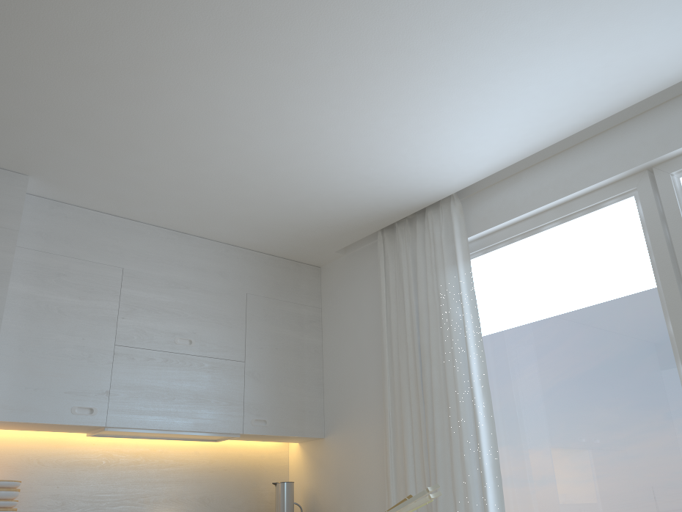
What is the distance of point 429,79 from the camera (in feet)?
8.61

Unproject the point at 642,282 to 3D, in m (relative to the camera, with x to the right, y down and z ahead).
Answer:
(1.33, 0.12, 2.85)

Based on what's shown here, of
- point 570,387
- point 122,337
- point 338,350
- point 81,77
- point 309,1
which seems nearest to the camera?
point 309,1

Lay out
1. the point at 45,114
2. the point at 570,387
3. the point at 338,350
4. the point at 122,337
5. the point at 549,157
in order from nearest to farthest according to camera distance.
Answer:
the point at 45,114 → the point at 570,387 → the point at 549,157 → the point at 122,337 → the point at 338,350

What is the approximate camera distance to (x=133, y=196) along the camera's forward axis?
350cm

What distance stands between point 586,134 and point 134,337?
257cm

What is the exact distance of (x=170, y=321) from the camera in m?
3.72

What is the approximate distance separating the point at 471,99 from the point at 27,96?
1.85m

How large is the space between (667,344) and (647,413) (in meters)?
0.30

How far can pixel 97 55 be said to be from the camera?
2418mm

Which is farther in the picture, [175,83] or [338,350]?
[338,350]

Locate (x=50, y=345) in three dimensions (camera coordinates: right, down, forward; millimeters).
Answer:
(-1443, 441, 3264)

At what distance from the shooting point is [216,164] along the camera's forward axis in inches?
126

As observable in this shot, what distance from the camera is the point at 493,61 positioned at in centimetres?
253

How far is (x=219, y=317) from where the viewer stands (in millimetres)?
3936

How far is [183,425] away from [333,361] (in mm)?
1075

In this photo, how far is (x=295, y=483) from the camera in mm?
4297

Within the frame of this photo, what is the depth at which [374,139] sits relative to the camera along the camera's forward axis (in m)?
3.03

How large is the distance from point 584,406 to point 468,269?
2.99 ft

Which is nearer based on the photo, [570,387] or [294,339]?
[570,387]

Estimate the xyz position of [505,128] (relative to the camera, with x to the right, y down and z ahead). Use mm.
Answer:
(767, -592, 2990)

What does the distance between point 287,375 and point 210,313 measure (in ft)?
2.12

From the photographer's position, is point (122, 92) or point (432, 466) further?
point (432, 466)
